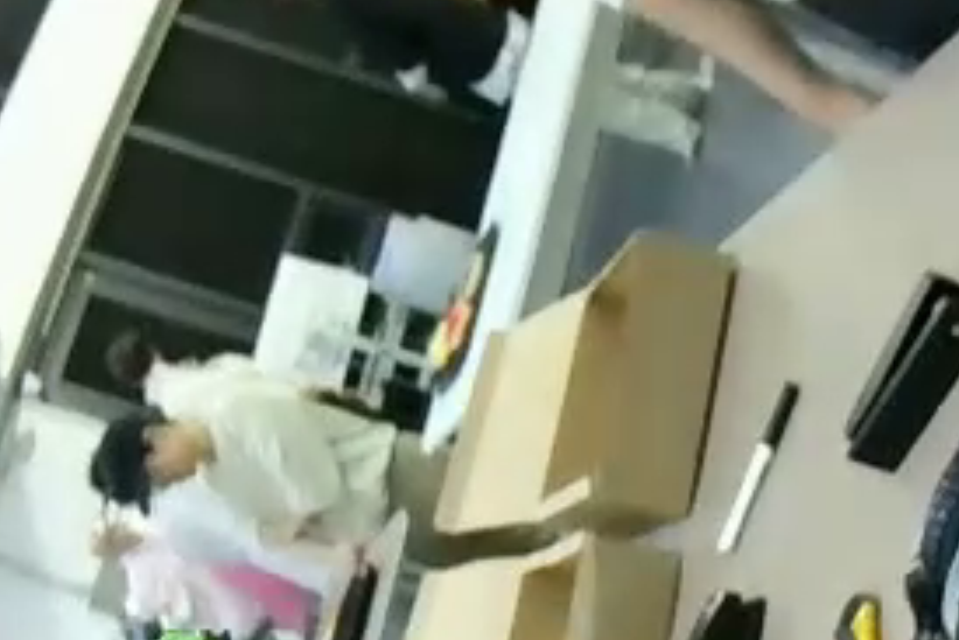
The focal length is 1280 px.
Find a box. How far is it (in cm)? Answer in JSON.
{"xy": [575, 354], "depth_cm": 122.9}
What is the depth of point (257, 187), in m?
5.709
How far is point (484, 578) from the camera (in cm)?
124.4
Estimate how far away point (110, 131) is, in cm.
542.9
